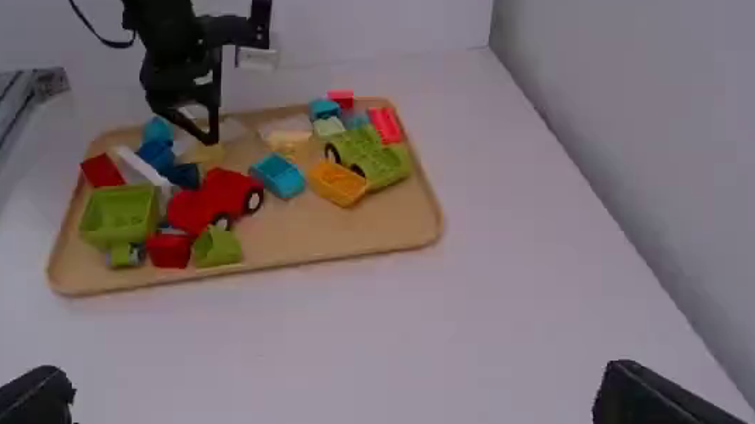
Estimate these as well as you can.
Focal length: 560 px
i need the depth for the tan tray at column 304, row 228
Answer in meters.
0.550 m

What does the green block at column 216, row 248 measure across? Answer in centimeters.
4.6 cm

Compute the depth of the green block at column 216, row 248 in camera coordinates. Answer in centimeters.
50.0 cm

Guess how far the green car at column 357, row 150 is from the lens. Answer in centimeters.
60.8 cm

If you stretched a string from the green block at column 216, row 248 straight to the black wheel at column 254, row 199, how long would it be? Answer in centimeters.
8.5 cm

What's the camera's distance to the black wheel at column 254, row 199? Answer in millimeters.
568 mm

